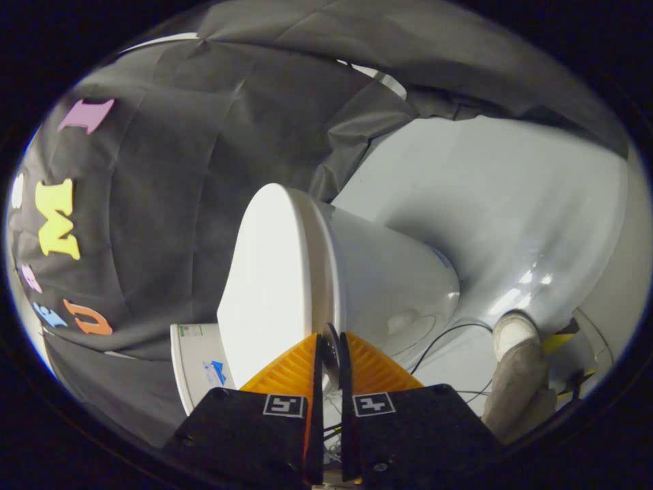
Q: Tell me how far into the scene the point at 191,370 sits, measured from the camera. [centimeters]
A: around 36.3 cm
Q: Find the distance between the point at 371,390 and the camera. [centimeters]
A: around 7.3 cm
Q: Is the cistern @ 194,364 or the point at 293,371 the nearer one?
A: the point at 293,371
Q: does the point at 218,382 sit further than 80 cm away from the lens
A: no
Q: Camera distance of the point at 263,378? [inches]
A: around 3.3 in
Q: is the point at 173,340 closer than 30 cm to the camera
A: no
